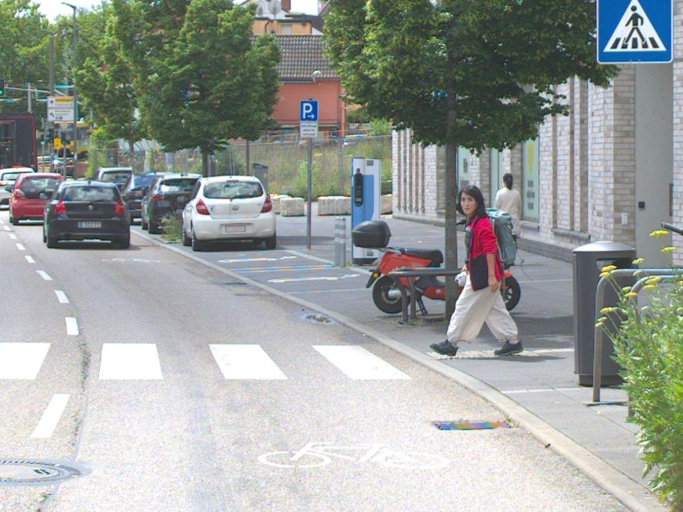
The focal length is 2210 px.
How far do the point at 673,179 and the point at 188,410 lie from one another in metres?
18.0

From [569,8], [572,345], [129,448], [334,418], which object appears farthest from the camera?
[569,8]

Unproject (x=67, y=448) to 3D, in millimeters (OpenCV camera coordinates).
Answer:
(-1589, 1114, 12890)

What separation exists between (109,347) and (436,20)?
4.67 metres

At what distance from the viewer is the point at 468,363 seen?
1888 centimetres

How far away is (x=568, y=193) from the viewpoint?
125ft

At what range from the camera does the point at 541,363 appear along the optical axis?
18.5 m

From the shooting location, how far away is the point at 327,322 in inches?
981

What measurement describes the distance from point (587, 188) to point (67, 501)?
2659 centimetres

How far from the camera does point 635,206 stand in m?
32.0

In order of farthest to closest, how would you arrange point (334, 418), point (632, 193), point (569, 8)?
point (632, 193) → point (569, 8) → point (334, 418)

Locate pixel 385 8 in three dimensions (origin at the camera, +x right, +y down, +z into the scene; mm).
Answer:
(490, -2720, 24309)

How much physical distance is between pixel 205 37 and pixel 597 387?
33557mm

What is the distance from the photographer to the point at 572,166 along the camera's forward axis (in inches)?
1484

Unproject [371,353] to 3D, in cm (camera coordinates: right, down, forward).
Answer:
(28, 90, 2058)

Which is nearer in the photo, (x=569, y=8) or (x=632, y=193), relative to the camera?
(x=569, y=8)

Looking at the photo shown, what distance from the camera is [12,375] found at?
17.7 meters

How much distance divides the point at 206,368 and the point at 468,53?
240 inches

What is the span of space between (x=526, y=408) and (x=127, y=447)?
3272mm

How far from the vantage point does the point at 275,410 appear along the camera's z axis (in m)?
15.3

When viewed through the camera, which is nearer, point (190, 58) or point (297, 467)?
point (297, 467)

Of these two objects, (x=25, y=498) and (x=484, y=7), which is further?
(x=484, y=7)

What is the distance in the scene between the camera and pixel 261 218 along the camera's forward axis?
44.4 m
